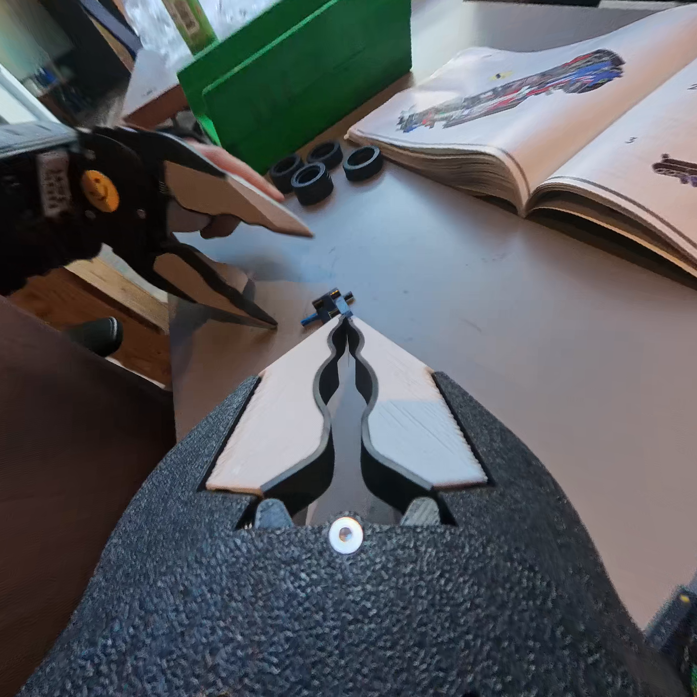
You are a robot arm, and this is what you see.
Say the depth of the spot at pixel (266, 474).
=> Approx. 6.6 centimetres
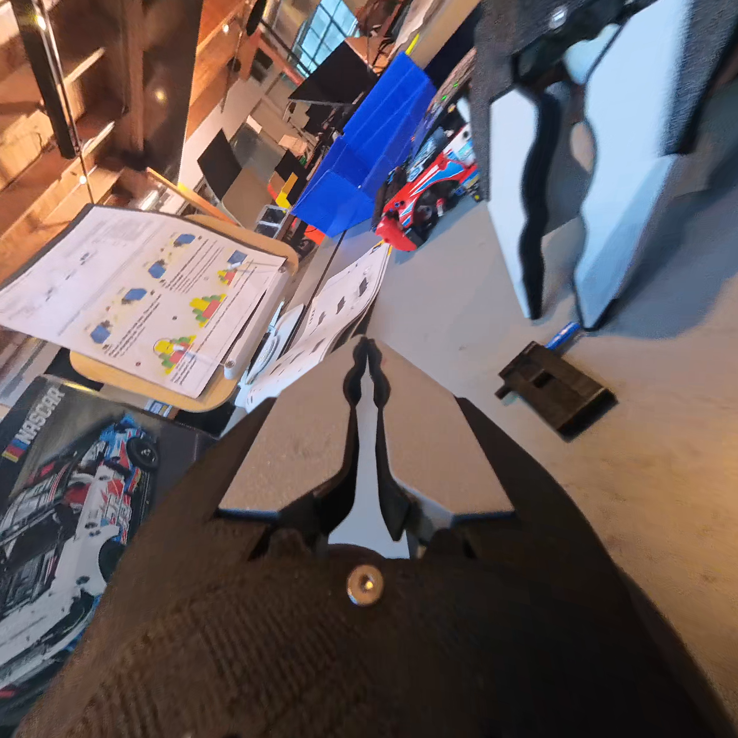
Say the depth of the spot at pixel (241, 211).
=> Approx. 186.3 centimetres
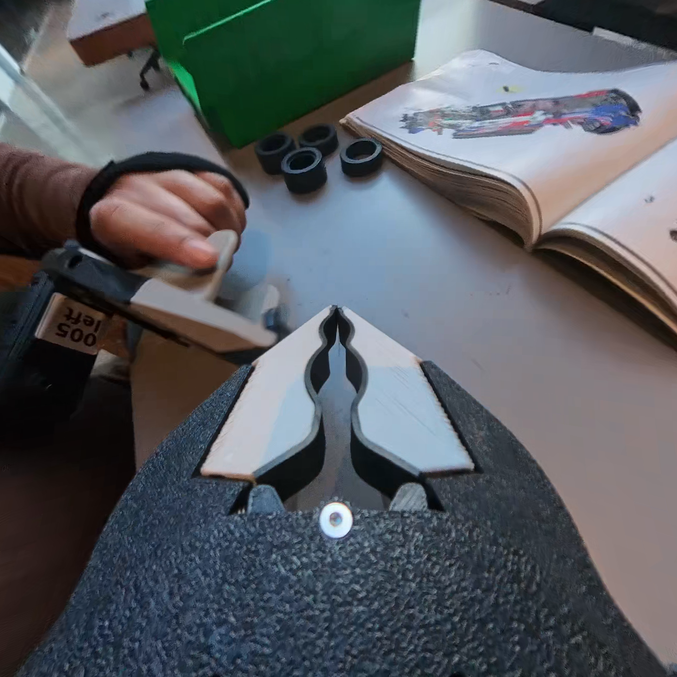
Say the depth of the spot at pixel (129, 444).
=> Approx. 20.7 centimetres
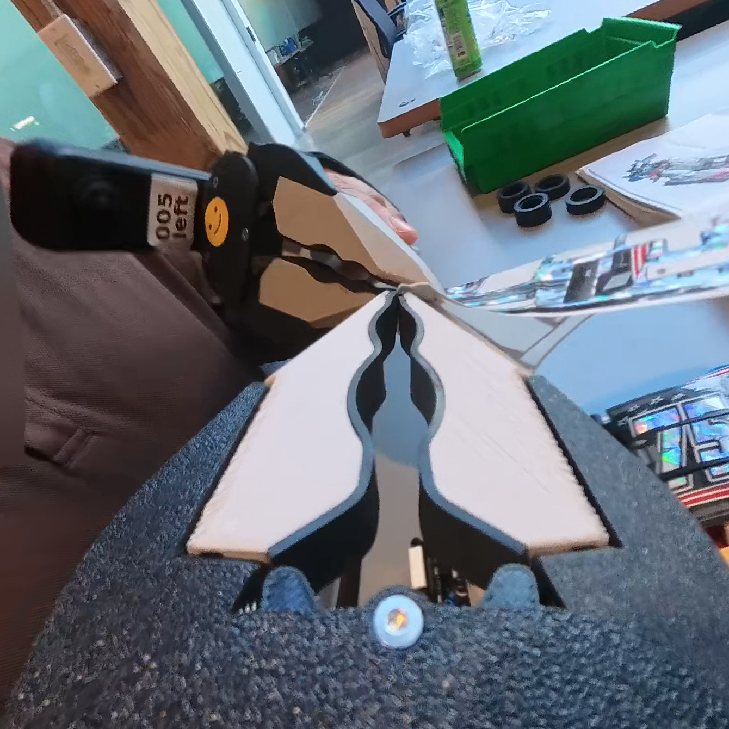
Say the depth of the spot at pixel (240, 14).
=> Approx. 451.9 centimetres
